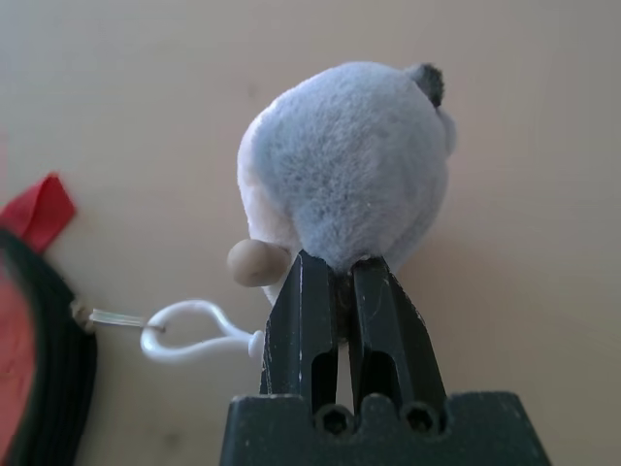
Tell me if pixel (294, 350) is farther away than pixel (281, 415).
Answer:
yes
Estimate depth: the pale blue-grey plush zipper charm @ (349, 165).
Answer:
0.098m
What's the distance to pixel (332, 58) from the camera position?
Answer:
0.208m
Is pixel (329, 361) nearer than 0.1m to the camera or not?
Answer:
yes
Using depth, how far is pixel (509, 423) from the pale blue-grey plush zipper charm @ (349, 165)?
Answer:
0.064m
